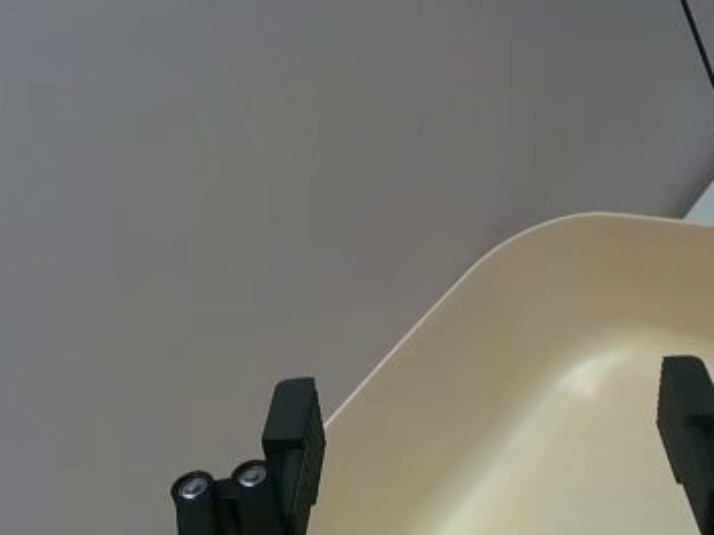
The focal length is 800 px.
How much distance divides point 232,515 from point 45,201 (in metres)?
0.129

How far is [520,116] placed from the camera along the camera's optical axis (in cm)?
35.1

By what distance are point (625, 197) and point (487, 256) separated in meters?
0.124

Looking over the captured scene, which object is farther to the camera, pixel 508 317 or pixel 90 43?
pixel 508 317

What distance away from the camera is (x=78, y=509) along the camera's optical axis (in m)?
0.267

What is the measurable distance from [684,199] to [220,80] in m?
0.296

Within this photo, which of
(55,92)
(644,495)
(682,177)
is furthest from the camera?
(682,177)

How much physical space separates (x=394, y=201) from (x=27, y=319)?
0.140 m

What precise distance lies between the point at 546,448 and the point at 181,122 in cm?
19.5

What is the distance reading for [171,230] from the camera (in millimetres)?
265

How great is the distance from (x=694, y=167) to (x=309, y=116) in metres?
0.263

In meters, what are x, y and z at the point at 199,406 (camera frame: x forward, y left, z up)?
(0.286, 0.054, -0.048)

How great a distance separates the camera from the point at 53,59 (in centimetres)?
23.3

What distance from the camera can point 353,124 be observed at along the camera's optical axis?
0.299 m

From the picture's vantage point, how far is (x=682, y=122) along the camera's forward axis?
42.8cm

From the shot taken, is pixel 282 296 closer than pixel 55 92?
No

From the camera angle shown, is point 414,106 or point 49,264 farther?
point 414,106

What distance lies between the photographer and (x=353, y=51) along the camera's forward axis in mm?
292

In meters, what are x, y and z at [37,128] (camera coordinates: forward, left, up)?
(0.235, 0.089, 0.039)

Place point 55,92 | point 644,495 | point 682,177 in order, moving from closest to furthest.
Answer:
point 55,92 → point 644,495 → point 682,177

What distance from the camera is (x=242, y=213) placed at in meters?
0.280

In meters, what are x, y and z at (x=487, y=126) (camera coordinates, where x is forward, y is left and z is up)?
(0.340, -0.057, 0.061)

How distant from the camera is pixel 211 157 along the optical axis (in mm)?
268
